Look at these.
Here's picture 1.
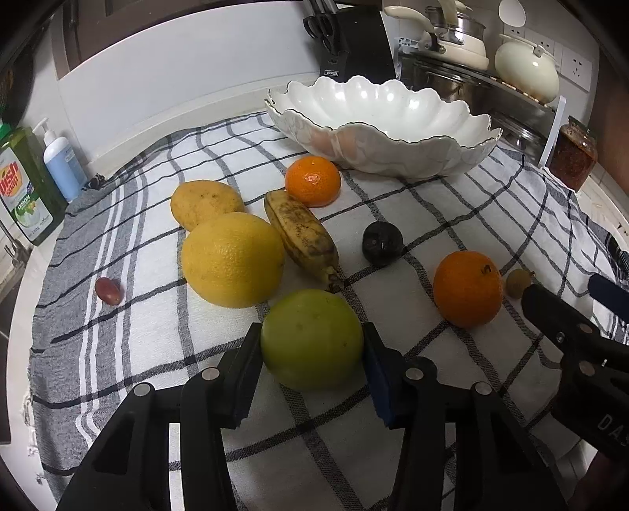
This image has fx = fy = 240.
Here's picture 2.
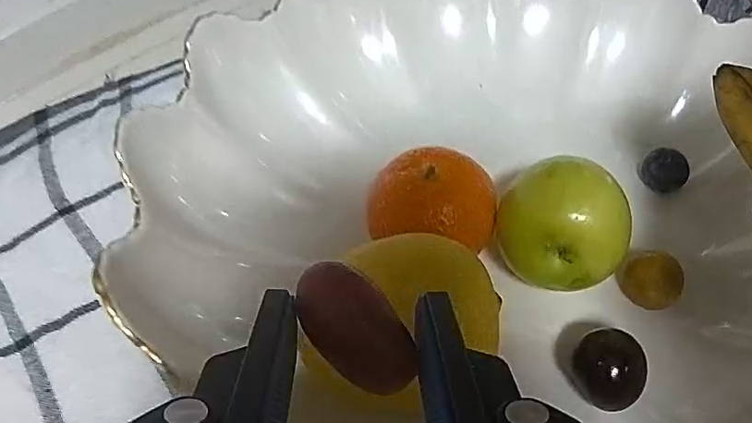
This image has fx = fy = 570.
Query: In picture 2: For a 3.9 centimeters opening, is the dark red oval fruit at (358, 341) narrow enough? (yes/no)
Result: Yes
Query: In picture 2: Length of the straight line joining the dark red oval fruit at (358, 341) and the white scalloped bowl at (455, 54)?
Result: 19.3 centimeters
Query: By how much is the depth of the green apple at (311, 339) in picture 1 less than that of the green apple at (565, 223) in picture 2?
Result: 8.9 centimeters
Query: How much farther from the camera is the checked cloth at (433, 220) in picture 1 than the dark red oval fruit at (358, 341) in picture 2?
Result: 7.4 centimeters
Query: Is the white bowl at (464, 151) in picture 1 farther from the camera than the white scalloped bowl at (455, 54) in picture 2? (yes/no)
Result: No
